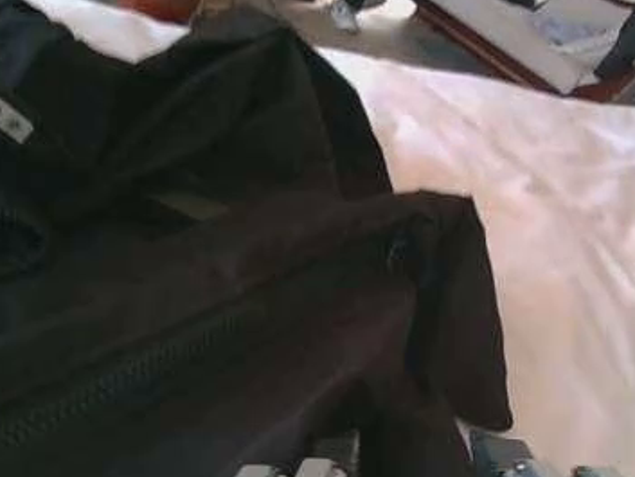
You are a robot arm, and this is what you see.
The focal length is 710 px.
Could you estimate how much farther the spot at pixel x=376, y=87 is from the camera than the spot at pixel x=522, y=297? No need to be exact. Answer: around 246 millimetres
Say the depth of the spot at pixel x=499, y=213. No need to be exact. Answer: around 562 millimetres
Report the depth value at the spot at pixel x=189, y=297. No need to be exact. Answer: around 267 millimetres
